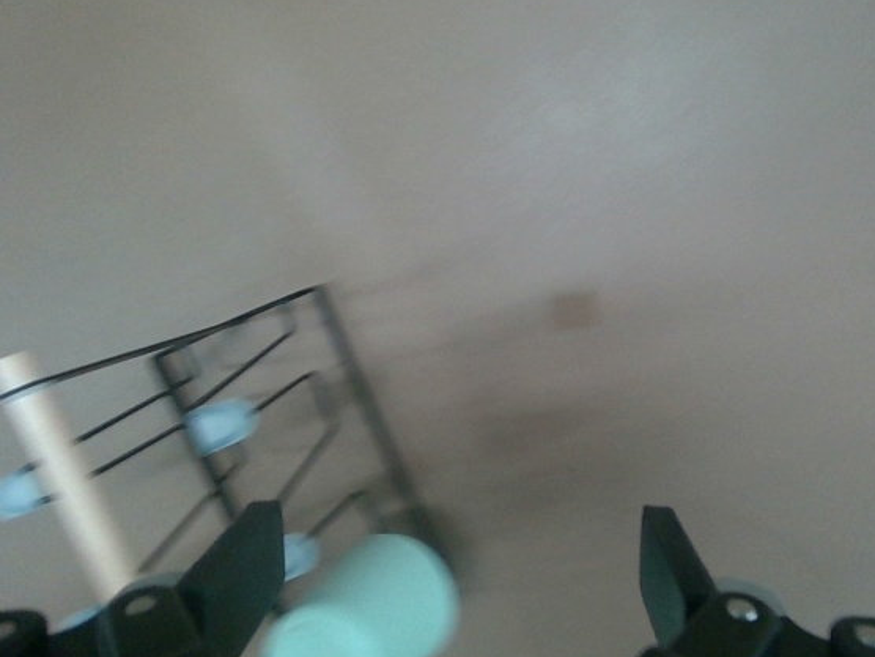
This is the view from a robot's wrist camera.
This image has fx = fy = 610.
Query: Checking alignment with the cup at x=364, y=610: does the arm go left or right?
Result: Left.
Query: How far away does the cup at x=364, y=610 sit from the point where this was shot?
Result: ~30.1 centimetres.
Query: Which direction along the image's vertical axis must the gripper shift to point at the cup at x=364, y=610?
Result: Down.
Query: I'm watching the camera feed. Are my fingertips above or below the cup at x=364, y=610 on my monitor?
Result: Above.
